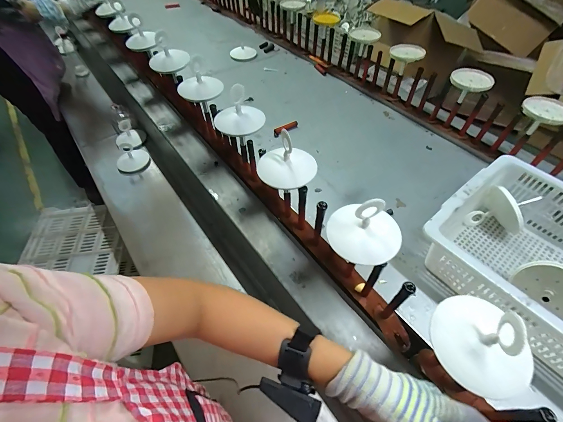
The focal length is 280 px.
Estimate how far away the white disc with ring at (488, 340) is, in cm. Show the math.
Edge pixels: (432, 346), (529, 346)
Real size ≈ 12.3 cm
Size in the image = 529 - 432 = 97 px
Distance = focal length · real size / size in the image = 280 · 12.3 / 97 = 35.5 cm
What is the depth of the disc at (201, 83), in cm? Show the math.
Edge pixels: (191, 58), (221, 93)
Real size ≈ 12.8 cm
Size in the image = √((221 - 191)² + (93 - 58)²) = 46 px
Distance = focal length · real size / size in the image = 280 · 12.8 / 46 = 77.9 cm
